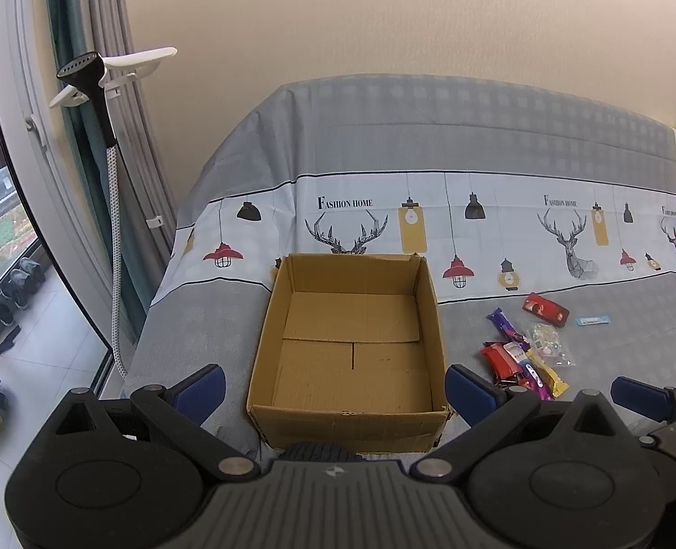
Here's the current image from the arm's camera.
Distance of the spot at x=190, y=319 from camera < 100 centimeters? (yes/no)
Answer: yes
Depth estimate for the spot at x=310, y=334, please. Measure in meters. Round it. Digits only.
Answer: 0.65
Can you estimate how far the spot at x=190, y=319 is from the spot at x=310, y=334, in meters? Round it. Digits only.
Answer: 0.24
